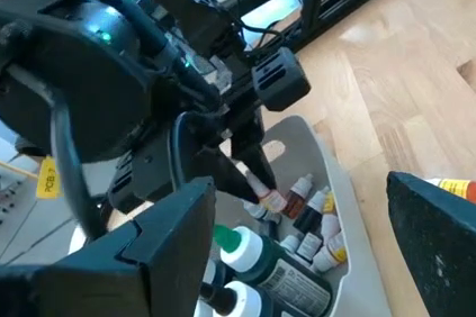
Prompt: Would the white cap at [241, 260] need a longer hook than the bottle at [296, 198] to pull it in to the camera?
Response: no

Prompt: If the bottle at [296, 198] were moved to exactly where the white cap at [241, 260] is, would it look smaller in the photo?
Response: no

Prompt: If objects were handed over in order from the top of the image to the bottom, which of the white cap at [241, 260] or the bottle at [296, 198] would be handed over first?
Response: the bottle

